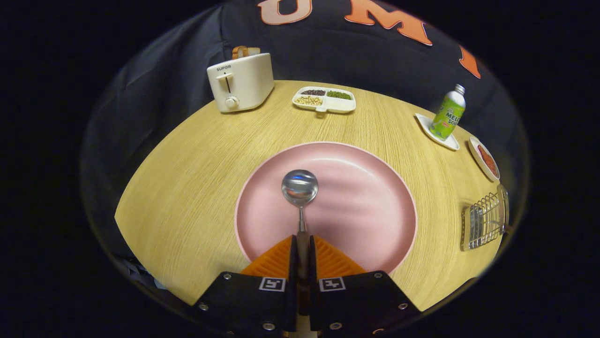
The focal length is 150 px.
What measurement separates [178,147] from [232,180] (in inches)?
8.91

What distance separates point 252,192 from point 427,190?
0.896ft

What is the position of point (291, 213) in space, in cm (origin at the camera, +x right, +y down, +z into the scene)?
(-1.4, 5.3, 17.7)

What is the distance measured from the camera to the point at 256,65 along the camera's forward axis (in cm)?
25.3

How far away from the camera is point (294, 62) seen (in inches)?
20.90

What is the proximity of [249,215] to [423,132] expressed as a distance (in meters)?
0.453

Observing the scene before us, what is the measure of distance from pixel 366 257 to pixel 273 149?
230 millimetres

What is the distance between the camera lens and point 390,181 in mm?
187

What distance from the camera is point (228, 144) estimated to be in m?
0.271

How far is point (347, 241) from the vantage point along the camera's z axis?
155 millimetres

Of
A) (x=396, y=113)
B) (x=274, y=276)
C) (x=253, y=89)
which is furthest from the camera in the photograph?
(x=396, y=113)

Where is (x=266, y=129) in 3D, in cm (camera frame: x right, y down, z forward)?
(-7.6, -10.7, 29.7)

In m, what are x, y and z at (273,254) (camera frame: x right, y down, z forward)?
(-0.023, 0.072, 0.106)

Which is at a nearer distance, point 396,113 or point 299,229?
point 299,229

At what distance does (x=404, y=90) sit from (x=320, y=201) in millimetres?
658

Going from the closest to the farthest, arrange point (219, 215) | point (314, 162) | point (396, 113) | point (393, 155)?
point (219, 215) < point (314, 162) < point (393, 155) < point (396, 113)

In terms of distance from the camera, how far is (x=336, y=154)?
8.76 inches

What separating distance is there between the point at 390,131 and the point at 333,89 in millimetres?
253

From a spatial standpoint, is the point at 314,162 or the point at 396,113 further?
the point at 396,113

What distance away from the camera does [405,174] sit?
0.221 m

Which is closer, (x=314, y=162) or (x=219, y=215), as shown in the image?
(x=219, y=215)

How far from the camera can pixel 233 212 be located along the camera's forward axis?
18.3cm

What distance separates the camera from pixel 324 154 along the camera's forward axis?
8.78 inches
